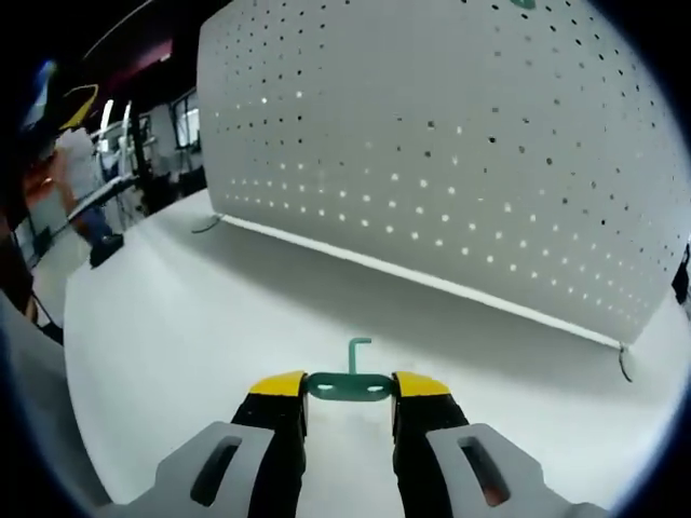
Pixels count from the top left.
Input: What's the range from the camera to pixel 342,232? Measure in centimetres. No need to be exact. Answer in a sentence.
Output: The distance between the lens and pixel 342,232 is 25 centimetres.
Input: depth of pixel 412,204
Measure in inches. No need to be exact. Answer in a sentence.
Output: The range from the camera to pixel 412,204 is 8 inches.
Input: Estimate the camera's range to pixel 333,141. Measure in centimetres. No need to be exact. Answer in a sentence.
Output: Pixel 333,141 has a depth from the camera of 19 centimetres.
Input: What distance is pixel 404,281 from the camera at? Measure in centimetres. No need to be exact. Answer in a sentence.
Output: From the lens, pixel 404,281 is about 23 centimetres away.
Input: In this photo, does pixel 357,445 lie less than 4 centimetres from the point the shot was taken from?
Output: Nope
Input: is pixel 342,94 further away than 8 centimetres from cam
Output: Yep
